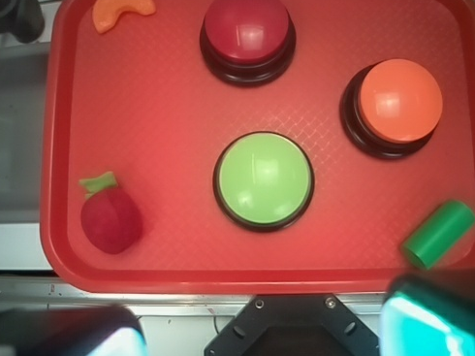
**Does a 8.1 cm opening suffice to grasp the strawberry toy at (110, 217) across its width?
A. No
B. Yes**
B

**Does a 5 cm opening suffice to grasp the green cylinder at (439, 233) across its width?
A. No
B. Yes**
B

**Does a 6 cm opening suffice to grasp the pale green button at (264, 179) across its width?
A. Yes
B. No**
B

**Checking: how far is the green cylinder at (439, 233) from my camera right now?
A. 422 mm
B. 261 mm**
B

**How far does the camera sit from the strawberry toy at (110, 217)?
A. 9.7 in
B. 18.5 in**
A

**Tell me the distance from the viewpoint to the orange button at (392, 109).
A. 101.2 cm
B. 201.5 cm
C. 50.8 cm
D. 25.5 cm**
D

